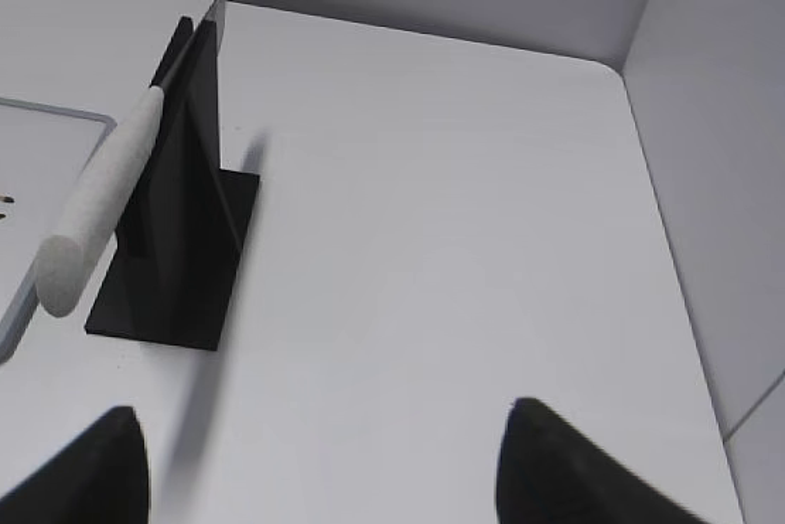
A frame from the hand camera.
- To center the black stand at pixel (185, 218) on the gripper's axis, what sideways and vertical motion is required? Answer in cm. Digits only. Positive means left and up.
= 7.7, -4.4
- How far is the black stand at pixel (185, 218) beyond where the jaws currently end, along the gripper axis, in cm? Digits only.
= 29.2
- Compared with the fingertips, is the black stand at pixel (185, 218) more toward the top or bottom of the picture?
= top
